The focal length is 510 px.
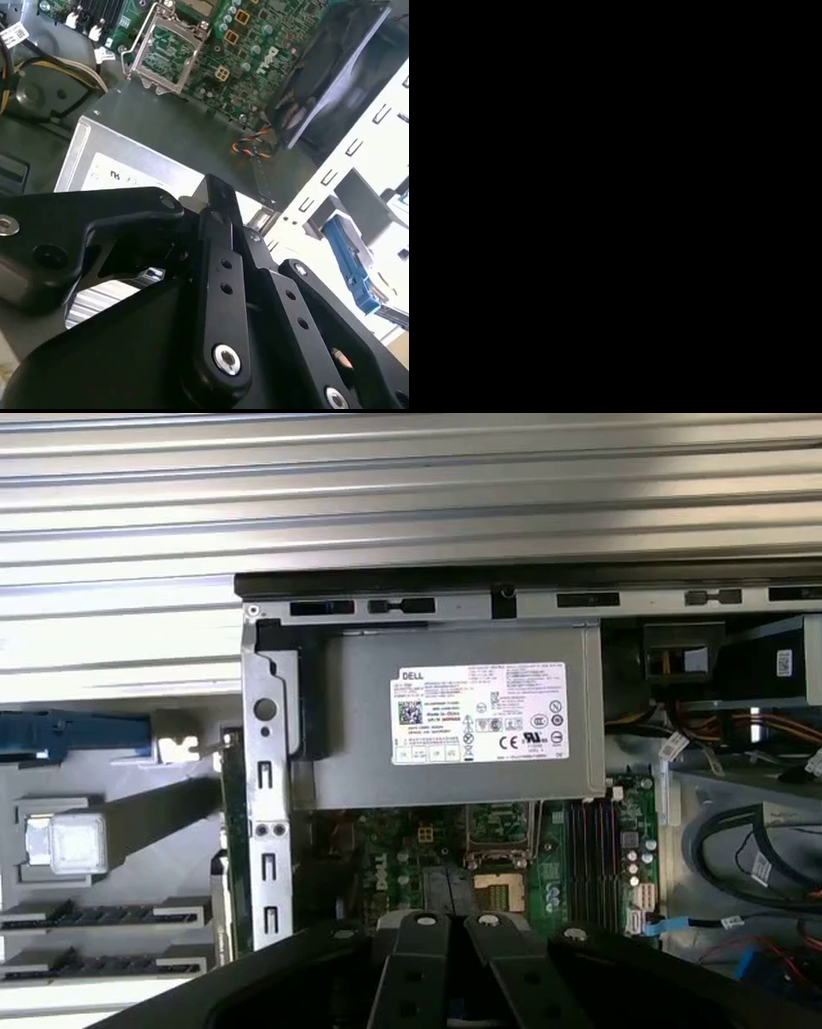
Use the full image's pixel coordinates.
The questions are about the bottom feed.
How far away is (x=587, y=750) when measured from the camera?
8.86 inches

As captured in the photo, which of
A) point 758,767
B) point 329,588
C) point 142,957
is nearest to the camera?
point 329,588

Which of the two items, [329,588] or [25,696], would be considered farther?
[25,696]

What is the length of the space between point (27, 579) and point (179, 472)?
140mm

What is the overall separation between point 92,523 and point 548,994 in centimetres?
43.9

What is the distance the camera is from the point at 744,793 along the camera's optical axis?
0.952ft

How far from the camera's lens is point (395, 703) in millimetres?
223

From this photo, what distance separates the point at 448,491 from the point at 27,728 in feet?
1.01

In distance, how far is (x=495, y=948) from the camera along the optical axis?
10.2 centimetres

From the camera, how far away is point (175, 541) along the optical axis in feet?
1.23

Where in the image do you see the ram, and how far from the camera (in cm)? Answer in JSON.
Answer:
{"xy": [231, 835], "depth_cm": 30.1}

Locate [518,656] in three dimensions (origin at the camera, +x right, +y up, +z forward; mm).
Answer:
(47, 31, 224)

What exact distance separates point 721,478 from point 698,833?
0.878ft

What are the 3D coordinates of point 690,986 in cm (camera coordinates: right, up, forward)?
(4.9, -4.5, 8.8)

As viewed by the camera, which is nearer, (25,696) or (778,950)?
(778,950)

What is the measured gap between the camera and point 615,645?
0.38 metres

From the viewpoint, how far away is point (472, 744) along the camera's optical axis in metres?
0.22

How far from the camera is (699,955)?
38.3 cm
